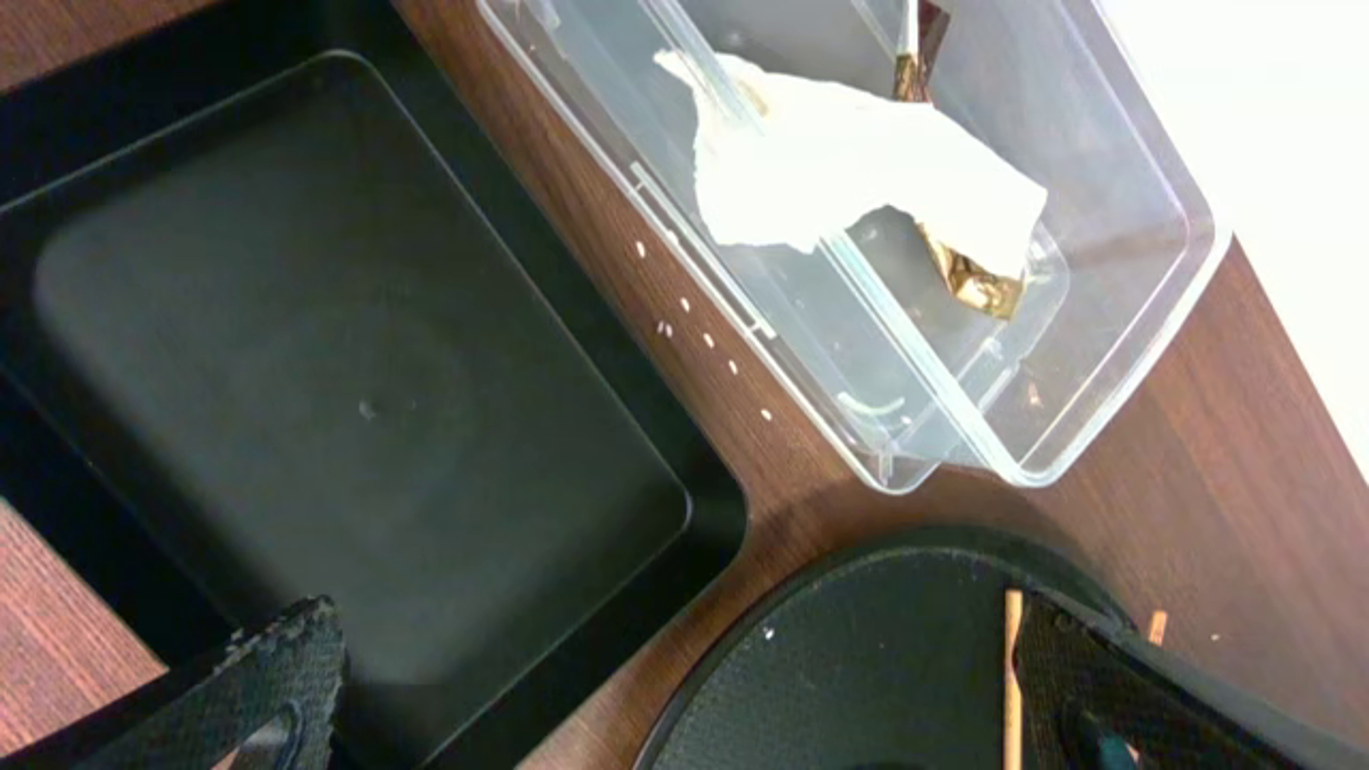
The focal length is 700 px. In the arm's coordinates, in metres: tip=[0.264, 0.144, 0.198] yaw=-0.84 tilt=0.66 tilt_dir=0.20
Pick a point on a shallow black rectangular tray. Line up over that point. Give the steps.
Shallow black rectangular tray: at (339, 405)
Where the gripper would land: (501, 513)
Gap right in the picture ~ -0.063 m
Gap up in the picture ~ 0.043 m
Picture right, in the arm's axes = (cos(yaw), sin(yaw)) = (cos(-0.84), sin(-0.84)) = (0.667, -0.745)
Picture up, in the arm's axes = (-sin(yaw), cos(yaw)) = (0.745, 0.667)
Move = gap right * picture right + gap up * picture up = -0.063 * (0.667, -0.745) + 0.043 * (0.745, 0.667) = (-0.010, 0.076) m
New position = tip + move = (0.264, 0.144) + (-0.010, 0.076) = (0.254, 0.220) m
Distance to move = sqrt((-0.010)**2 + 0.076**2) = 0.077 m
Lined up before moving (within 0.02 m)? 0.077 >= 0.02, so no
